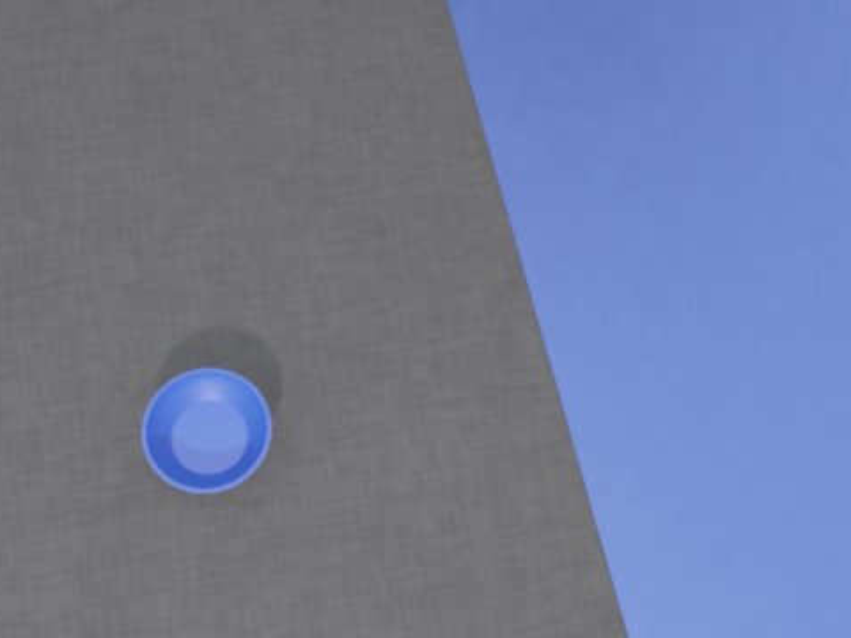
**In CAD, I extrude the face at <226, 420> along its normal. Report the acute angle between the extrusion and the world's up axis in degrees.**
0 deg.

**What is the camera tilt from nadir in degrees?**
23 deg.

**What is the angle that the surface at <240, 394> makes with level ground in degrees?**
51 deg.

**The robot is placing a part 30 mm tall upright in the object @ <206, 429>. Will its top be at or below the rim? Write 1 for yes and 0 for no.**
0

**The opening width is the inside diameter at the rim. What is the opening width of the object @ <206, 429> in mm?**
79 mm.

